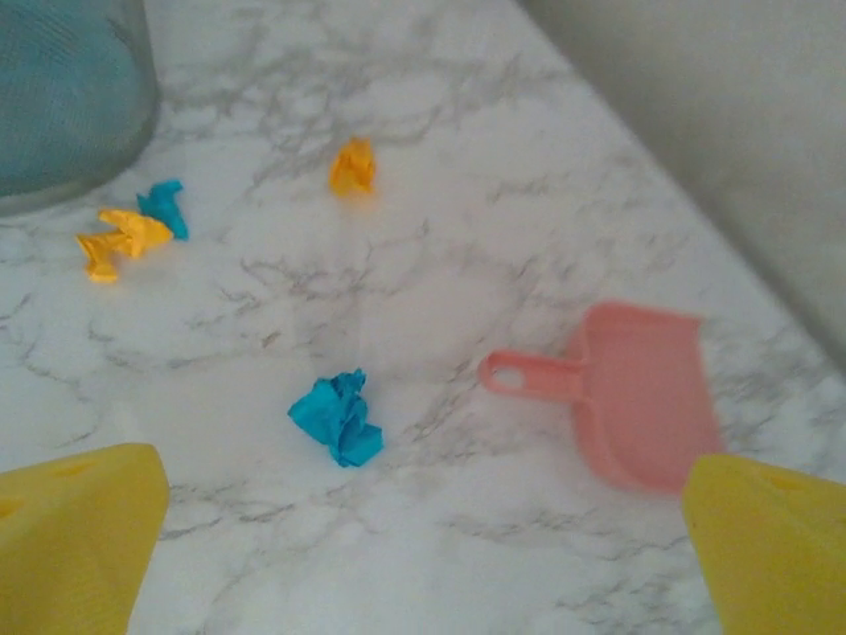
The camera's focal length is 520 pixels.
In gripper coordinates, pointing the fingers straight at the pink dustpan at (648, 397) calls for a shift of 6.4 inches right and 6.6 inches down.
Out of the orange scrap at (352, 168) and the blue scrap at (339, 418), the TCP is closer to the blue scrap.
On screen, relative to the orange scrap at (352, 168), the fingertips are lower.
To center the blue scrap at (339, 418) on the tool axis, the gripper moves 2.1 inches left and 5.2 inches down.
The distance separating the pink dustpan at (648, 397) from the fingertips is 13.1 inches.
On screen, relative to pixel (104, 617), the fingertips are higher.
